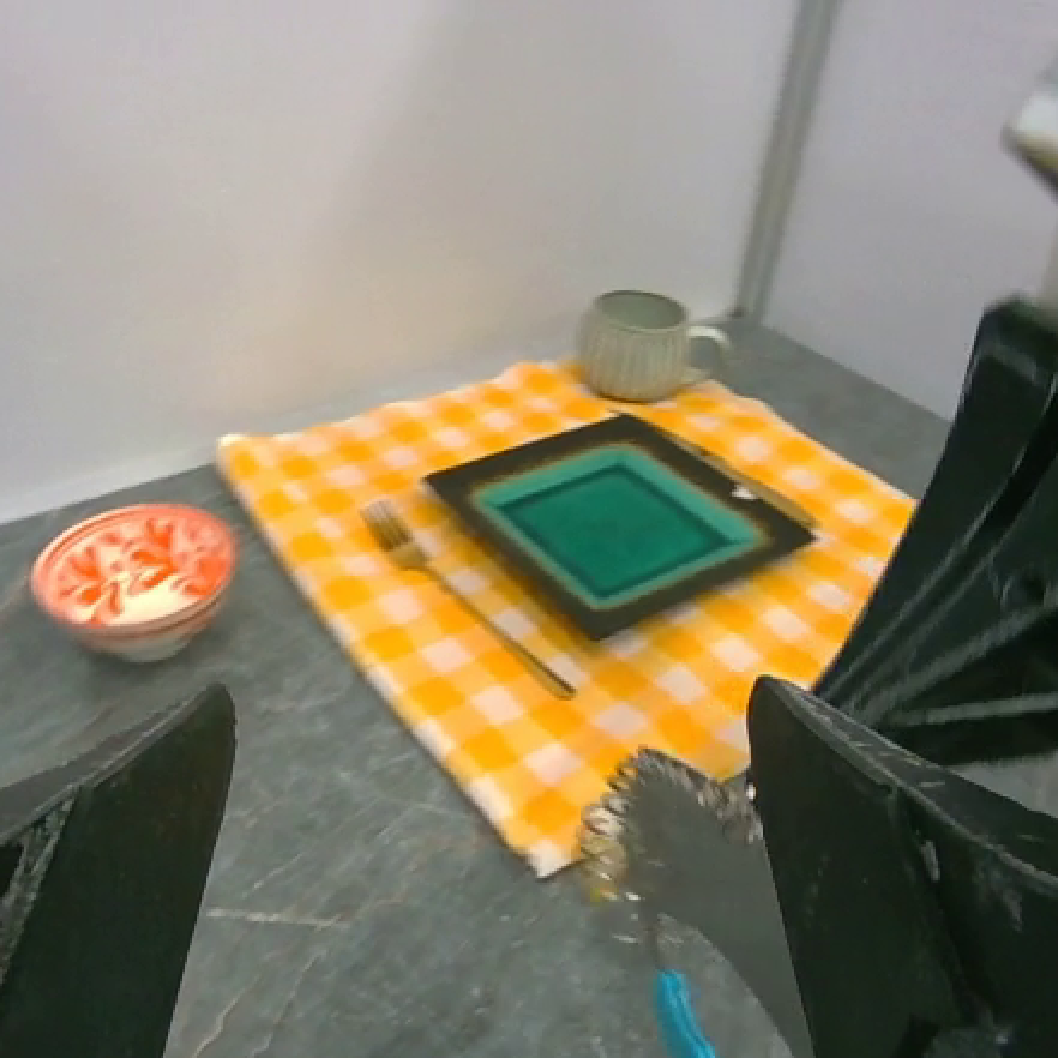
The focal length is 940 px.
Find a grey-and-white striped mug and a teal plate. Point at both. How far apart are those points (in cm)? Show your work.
Grey-and-white striped mug: pixel (636, 337), depth ≈ 79.8 cm
Teal plate: pixel (610, 517), depth ≈ 69.1 cm
Difference in the image plane ≈ 16.4 cm
Depth difference = 79.8 − 69.1 = 10.7 cm
Total distance = √(difference in the image plane² + depth difference²) = √(16.4² + 10.7²) = 19.6 cm
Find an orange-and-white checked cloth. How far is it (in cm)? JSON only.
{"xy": [663, 684], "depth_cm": 57.2}
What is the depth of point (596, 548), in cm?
66.0
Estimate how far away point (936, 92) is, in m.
0.819
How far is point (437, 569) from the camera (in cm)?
64.7
